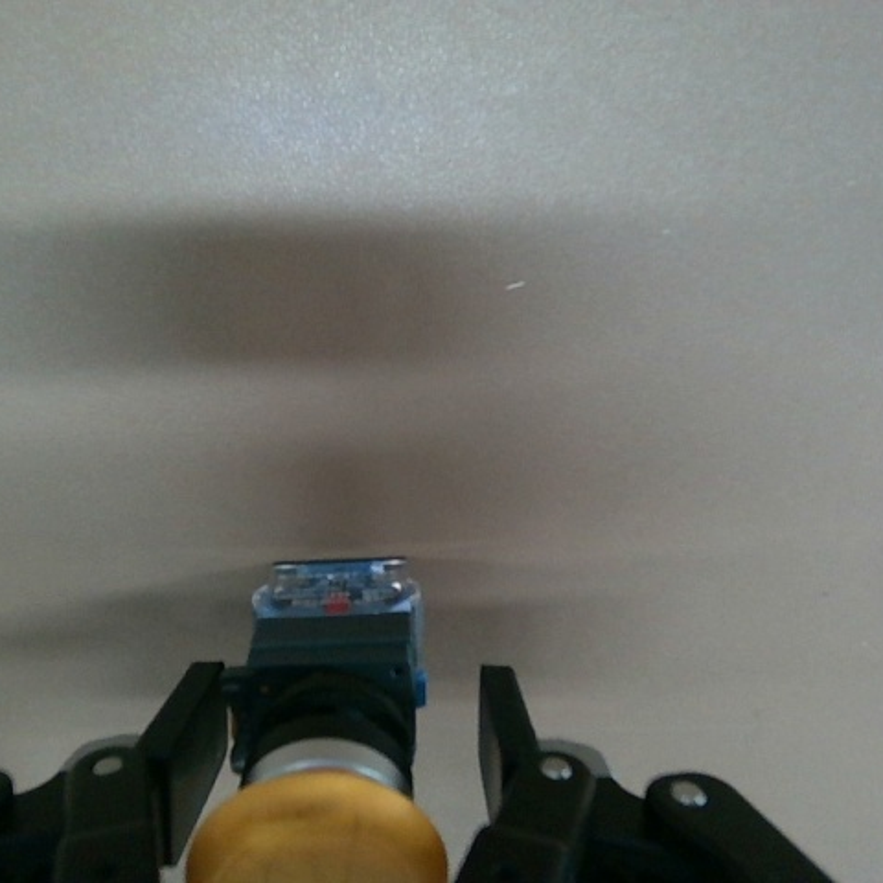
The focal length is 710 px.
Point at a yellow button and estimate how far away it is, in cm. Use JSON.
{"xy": [321, 837], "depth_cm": 9.7}
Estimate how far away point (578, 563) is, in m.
0.175
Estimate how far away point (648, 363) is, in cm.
16.0
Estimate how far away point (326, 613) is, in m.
0.150
